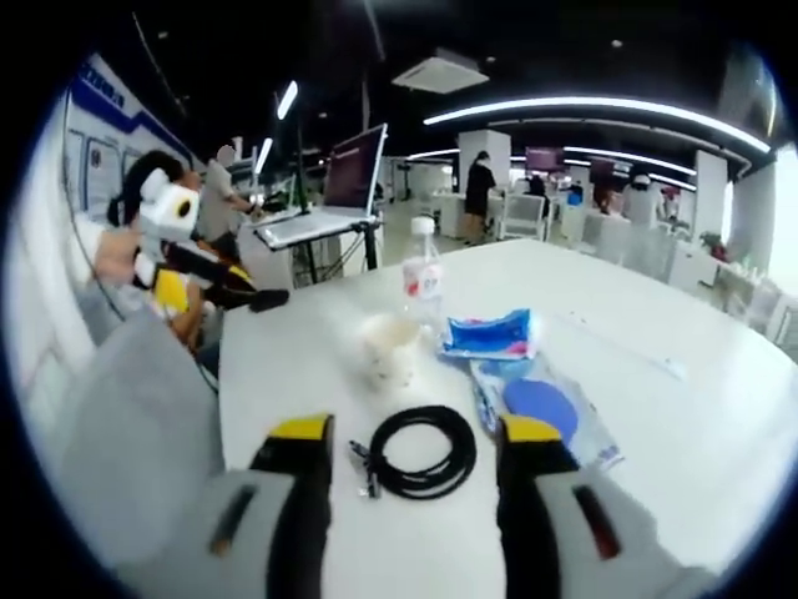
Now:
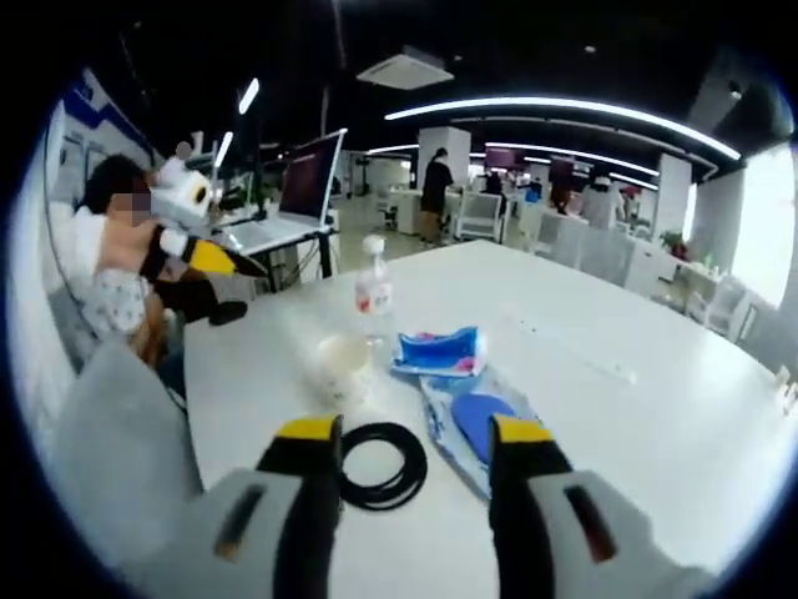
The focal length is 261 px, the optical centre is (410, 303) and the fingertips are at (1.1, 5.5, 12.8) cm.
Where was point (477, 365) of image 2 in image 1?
[531, 349]
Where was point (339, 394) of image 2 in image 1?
[385, 374]
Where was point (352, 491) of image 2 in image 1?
[393, 477]
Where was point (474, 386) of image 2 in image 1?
[526, 371]
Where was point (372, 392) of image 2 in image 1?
[418, 375]
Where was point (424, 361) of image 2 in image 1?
[474, 345]
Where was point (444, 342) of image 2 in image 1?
[495, 326]
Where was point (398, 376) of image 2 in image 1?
[447, 360]
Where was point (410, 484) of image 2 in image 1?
[457, 471]
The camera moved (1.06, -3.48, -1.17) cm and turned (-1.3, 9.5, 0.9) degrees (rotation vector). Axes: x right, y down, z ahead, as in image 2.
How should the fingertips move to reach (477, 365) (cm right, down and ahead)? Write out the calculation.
Same point in image 1: (531, 349)
Lens distortion: small
Without the rotation = (531, 349) rotated by (1.3, -9.5, -0.9) degrees = (482, 339)
Shift in y = 339 − 365 = -26 px
Pixels from centre = 339 − 303 = 36 px
Depth = (focal length × move down − pixels from centre × move ahead) / shift = (261 × (-3.48) − 36 × (-1.17)) / (-26) = (-908.28 − (-42.12)) / (-26) = -866.16 / (-26) = 33.3 cm
Right of the camera ≈ 8.9 cm
Down from the camera ≈ 8.3 cm
Offset = (right, down, depth) − fingertips = (8.9, 8.3, 33.3) − (1.1, 5.5, 12.8) = (7.8, 2.8, 20.5) cm
Between the fingers? no
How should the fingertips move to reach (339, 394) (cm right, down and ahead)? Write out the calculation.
Same point in image 1: (385, 374)
Lens distortion: too large to triangulate
Depth ≈ 28.1 cm
Right of the camera ≈ -8.2 cm
Down from the camera ≈ 10.6 cm
Offset = (right, down, depth) − fingertips = (-8.2, 10.6, 28.1) − (1.1, 5.5, 12.8) = (-9.3, 5.1, 15.3) cm
Between the fingers? no
